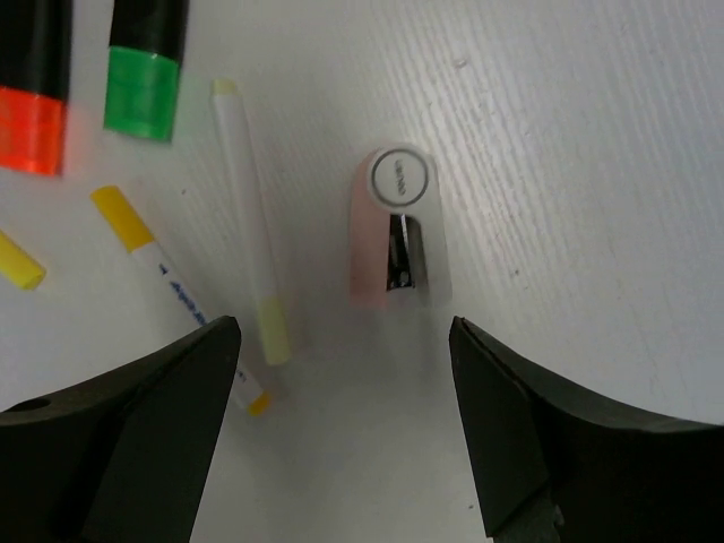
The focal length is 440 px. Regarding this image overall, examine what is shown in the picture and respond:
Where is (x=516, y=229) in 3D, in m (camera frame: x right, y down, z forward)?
(0.066, -0.021, 0.189)

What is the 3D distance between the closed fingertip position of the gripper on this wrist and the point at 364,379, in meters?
0.067

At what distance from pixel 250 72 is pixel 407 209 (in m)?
0.089

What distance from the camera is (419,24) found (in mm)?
175

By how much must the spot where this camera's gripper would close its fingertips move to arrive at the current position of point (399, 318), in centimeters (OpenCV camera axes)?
(2.3, 0.2, 5.2)

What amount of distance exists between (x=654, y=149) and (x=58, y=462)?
0.215 meters

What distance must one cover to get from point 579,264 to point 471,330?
88mm

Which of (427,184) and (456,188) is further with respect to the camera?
(456,188)

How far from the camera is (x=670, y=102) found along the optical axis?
0.175 meters

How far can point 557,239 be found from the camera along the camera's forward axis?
0.620 feet

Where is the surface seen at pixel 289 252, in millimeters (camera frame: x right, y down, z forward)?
(-33, -11, 198)

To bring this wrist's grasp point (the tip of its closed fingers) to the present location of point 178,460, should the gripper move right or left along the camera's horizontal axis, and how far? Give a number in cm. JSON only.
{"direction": "left", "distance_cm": 3.7}

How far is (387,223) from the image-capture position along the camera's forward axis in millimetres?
169

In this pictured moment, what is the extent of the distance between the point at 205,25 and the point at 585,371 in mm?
223

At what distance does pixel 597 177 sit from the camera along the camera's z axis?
18.3 cm

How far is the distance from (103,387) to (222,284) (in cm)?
11.9

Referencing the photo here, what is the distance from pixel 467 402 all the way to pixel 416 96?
0.402 feet

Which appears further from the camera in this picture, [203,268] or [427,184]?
[203,268]

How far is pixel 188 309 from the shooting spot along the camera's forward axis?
0.200 m

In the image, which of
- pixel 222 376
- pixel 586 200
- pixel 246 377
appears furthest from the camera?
pixel 246 377

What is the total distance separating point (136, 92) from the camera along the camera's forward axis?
0.571 ft

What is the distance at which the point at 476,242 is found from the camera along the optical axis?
0.629 ft

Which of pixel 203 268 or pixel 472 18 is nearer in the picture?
pixel 472 18

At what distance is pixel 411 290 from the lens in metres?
0.179

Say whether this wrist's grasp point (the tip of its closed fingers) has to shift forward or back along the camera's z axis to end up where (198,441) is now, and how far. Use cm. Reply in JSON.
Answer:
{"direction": "back", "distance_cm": 3.5}

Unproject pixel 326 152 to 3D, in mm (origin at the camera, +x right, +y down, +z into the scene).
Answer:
(-15, -54, 188)

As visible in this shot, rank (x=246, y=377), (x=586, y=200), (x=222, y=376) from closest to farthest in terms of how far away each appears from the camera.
(x=222, y=376) → (x=586, y=200) → (x=246, y=377)
